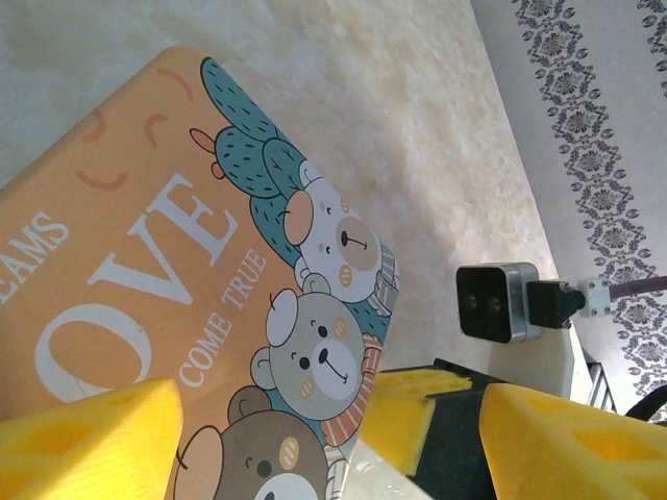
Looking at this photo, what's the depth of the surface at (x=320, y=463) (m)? 0.132
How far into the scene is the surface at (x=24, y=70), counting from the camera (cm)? 16.1
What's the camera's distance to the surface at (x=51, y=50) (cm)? 17.0
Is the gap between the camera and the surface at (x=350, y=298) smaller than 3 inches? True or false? false
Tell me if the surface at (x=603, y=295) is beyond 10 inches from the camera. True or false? false
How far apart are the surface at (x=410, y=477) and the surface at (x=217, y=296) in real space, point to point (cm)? 11.5
